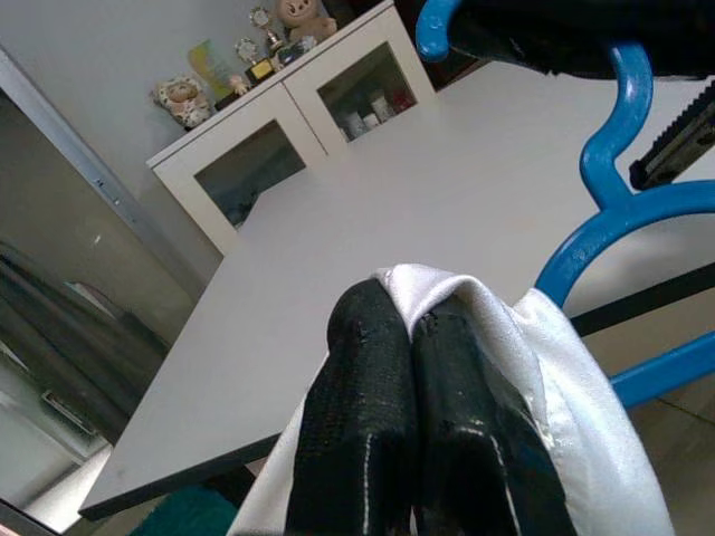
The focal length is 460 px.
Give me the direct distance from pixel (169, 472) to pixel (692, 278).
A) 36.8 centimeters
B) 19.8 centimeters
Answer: A
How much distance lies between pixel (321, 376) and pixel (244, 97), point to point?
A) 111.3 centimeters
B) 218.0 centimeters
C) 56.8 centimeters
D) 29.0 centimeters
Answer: A
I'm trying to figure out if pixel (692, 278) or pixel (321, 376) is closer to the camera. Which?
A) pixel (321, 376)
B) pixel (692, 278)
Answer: A
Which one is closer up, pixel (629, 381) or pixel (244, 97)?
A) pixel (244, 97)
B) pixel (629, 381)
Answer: B
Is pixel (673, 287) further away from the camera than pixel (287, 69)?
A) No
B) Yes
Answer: A
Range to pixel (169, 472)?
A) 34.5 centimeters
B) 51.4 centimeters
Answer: A
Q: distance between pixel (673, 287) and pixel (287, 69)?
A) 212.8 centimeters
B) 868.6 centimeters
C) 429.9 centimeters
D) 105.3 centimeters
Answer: D
